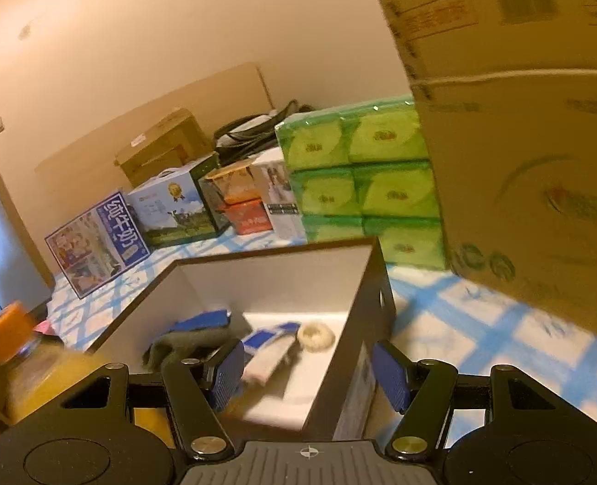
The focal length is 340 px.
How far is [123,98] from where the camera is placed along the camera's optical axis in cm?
151.0

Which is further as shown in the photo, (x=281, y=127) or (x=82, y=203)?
(x=82, y=203)

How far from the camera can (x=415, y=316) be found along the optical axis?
41.1 cm

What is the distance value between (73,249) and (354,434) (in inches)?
37.27

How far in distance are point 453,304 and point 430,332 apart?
55 millimetres

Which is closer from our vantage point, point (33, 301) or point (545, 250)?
point (545, 250)

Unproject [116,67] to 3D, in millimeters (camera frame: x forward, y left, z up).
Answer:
(1448, 955, 930)

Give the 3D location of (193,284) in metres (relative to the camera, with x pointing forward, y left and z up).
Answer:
(0.559, 0.178, -0.070)

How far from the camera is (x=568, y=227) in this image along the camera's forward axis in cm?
25.1

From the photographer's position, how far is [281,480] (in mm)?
50

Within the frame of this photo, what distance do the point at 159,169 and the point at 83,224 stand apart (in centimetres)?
57.8

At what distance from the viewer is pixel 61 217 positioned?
1.463 metres

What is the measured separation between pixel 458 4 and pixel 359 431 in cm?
40.7

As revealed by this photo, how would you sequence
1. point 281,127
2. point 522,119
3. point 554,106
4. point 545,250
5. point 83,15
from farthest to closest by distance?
point 83,15
point 281,127
point 545,250
point 522,119
point 554,106

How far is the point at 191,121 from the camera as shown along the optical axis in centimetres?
149.7

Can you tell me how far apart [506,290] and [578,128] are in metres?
0.236

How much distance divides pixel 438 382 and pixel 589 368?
0.996 feet

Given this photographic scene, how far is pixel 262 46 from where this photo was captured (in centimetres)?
161.6

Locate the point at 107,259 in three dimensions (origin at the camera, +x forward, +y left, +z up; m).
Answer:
(0.924, 0.577, -0.045)

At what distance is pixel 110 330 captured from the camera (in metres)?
0.418

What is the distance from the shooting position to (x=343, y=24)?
1.084m

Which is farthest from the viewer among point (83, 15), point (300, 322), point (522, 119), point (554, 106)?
point (83, 15)

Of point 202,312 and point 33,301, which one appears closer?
point 202,312
